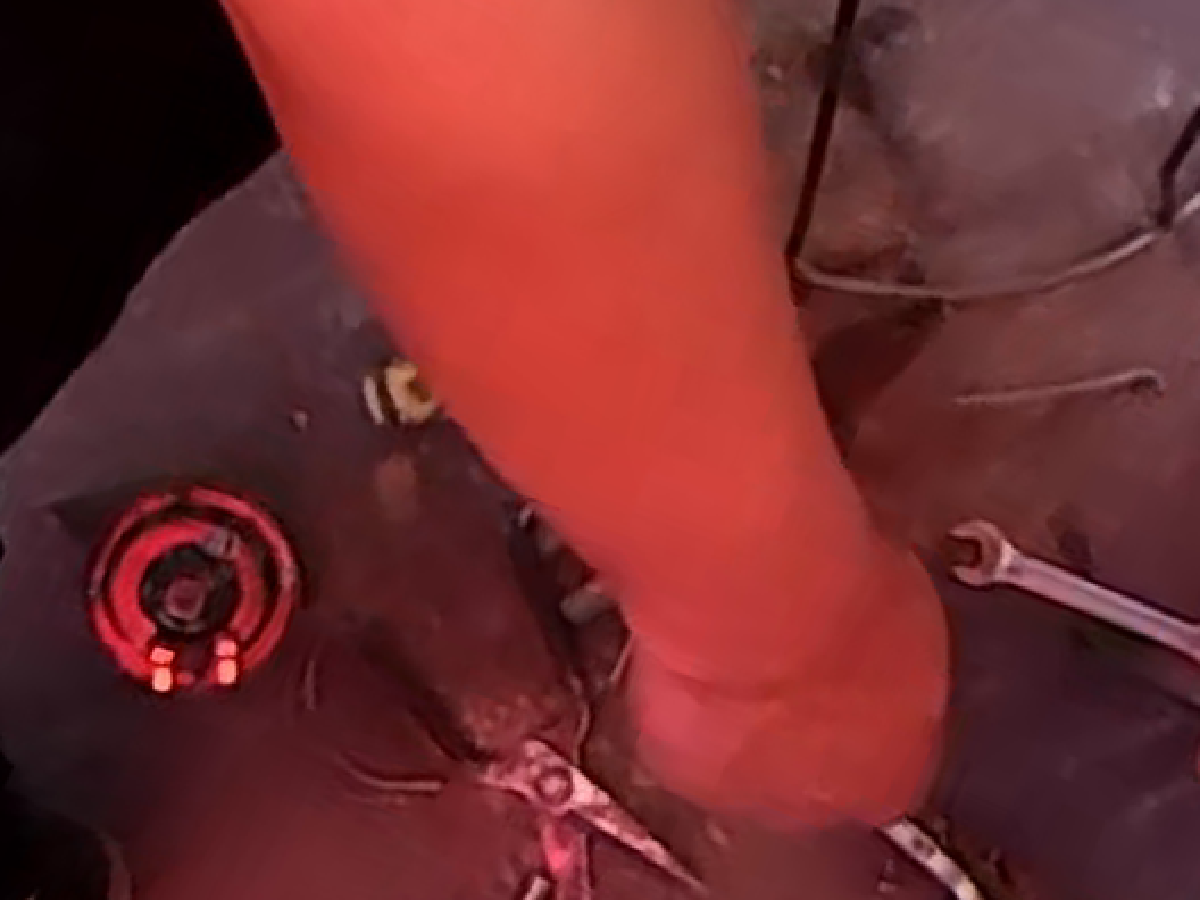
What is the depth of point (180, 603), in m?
0.709
